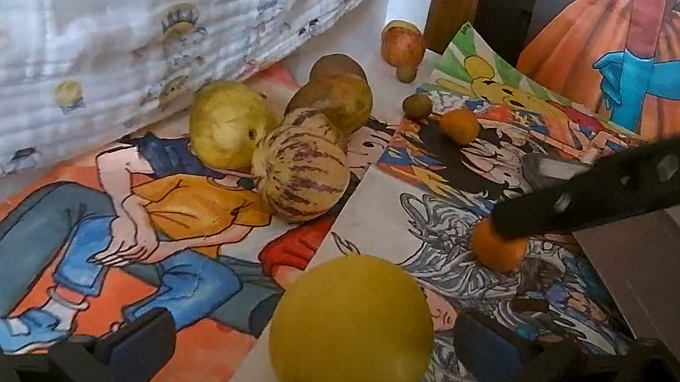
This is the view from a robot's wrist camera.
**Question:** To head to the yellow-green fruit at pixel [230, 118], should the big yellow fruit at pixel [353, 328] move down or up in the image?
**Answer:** up

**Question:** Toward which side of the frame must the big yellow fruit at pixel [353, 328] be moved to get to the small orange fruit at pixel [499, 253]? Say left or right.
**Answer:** right

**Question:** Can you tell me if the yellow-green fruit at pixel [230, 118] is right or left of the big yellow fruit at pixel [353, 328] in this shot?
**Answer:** left

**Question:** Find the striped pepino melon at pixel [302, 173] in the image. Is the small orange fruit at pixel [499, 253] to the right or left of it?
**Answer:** right

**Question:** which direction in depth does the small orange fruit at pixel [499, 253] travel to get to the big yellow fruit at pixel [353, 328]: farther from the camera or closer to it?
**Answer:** closer

